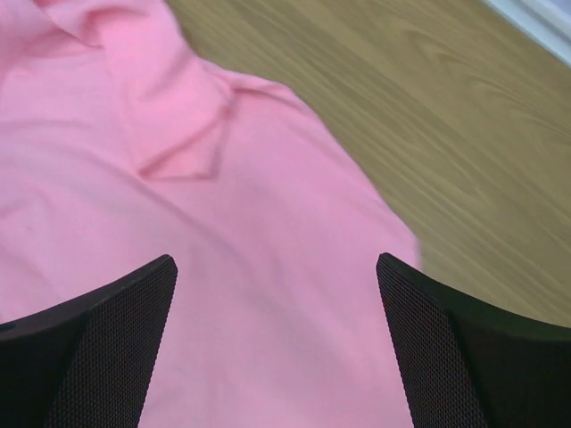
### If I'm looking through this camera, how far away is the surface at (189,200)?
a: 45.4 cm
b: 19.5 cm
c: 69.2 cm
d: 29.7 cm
d

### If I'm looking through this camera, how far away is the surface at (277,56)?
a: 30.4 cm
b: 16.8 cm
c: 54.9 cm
a

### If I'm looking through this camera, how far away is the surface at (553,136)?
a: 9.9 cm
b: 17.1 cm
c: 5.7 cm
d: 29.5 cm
d

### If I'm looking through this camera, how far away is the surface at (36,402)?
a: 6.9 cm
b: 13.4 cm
a

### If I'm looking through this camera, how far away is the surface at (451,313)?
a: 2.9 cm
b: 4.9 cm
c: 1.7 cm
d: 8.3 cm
d

